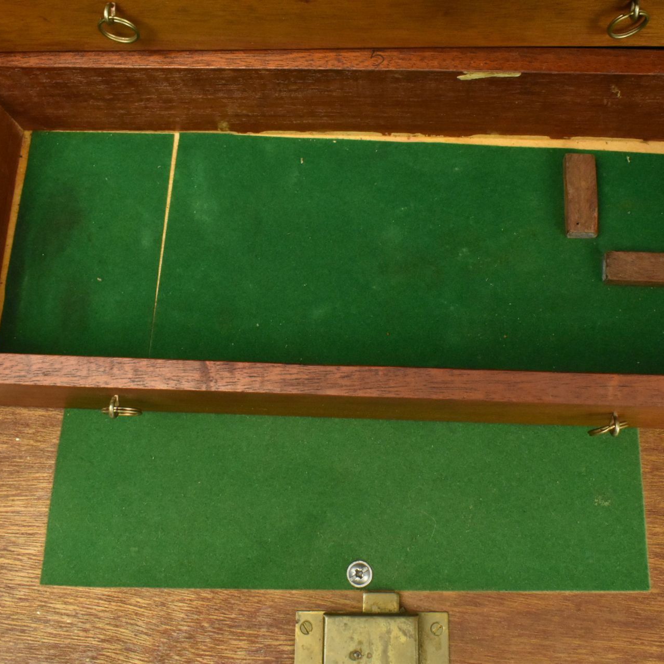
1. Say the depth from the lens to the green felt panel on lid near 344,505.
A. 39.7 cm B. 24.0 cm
A. 39.7 cm
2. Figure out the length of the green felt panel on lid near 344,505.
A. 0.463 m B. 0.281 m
B. 0.281 m
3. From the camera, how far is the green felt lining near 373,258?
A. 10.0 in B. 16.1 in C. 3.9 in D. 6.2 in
B. 16.1 in
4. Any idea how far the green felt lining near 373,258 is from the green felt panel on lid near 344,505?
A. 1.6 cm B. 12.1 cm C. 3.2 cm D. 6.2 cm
B. 12.1 cm
